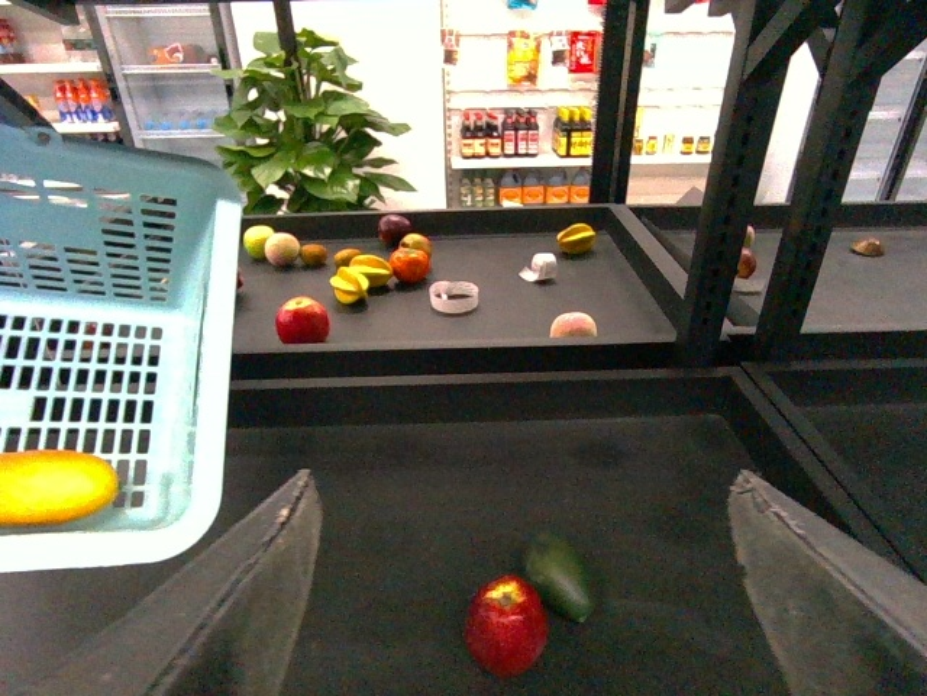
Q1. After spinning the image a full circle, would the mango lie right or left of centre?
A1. Left.

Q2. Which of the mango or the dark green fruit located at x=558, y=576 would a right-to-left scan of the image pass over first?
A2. The dark green fruit.

